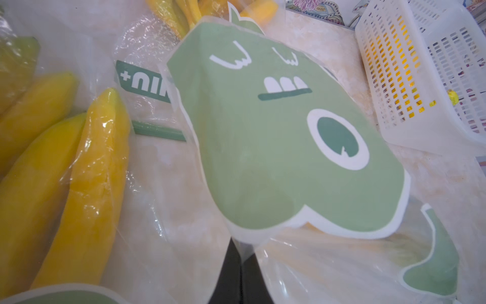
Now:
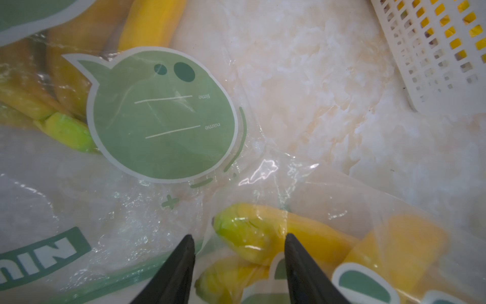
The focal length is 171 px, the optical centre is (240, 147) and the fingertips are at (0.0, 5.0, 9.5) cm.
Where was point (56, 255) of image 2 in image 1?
[167, 90]
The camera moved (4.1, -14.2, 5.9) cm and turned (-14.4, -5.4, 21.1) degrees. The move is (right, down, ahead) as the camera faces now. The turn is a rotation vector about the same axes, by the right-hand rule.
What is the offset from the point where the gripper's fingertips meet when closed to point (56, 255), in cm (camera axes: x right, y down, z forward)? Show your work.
Same point in image 1: (167, 90)
Lens distortion: small
With the camera's turn undone = (167, 90) rotated by (14.4, 5.4, -21.1) degrees = (155, 72)
Parallax in y = 72 − 255 = -183 px
Pixels from centre = 72 − 147 = -75 px
Depth = (focal length × move down − pixels from centre × move ahead) / parallax = (171 × (-14.2) − (-75) × 5.9) / (-183) = (-2428.2 − (-442.5)) / (-183) = -1985.7 / (-183) = 10.9 cm
Right of the camera ≈ -11.8 cm
Down from the camera ≈ 6.4 cm
Offset = (right, down, depth) − fingertips = (-11.8, 6.4, 10.9) − (0.0, 5.0, 9.5) = (-11.8, 1.4, 1.4) cm
If I closed now, would that point be between the fingertips? no
